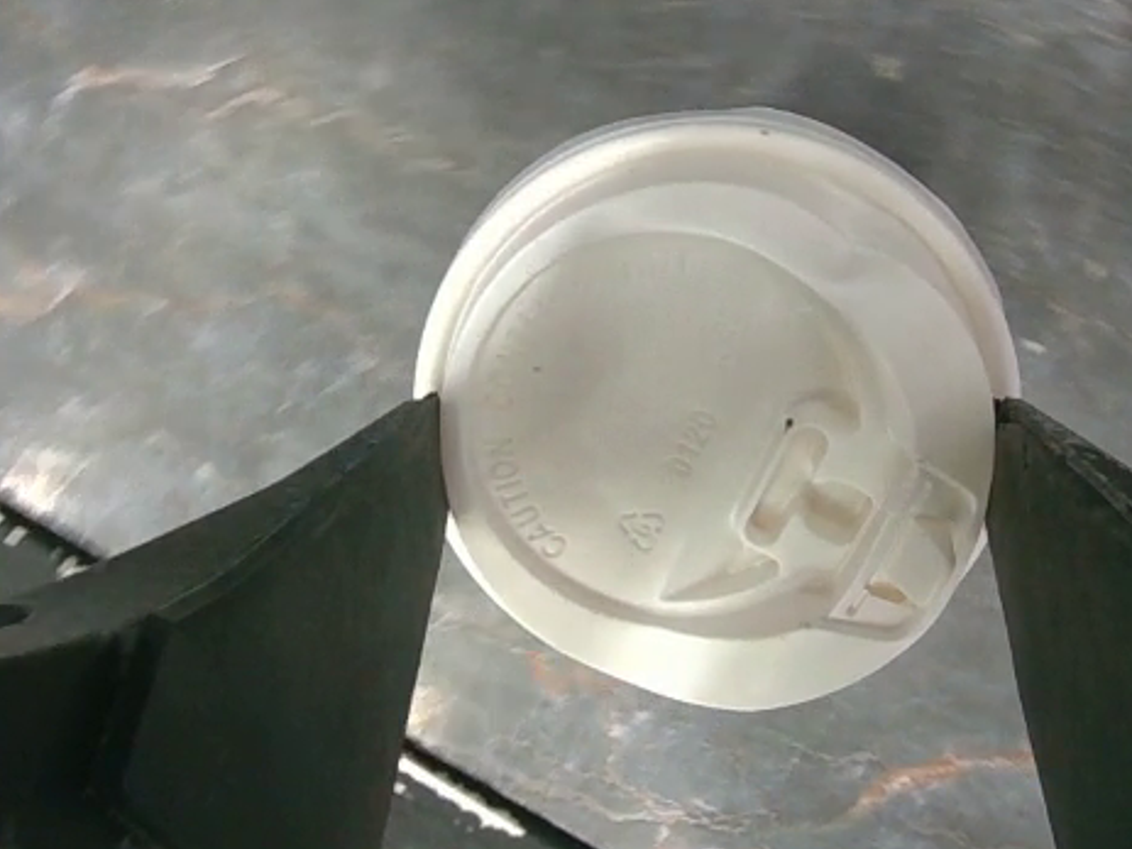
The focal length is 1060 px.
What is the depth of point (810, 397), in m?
0.14
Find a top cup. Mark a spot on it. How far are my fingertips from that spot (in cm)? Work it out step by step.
Where the fingertips would meet: pixel (714, 421), depth ≈ 15.0 cm
Top cup: pixel (720, 360), depth ≈ 14.0 cm
Forward = object depth - fingertip depth = 14.0 - 15.0 = -1.0 cm
Right of the fingertips ≈ 0.1 cm
Down from the fingertips ≈ -0.9 cm
Total distance = √(forward² + right² + down²) = √((-1.0)² + 0.1² + (-0.9)²) = 1.3 cm
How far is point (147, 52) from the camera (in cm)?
24.5
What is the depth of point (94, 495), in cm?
27.6
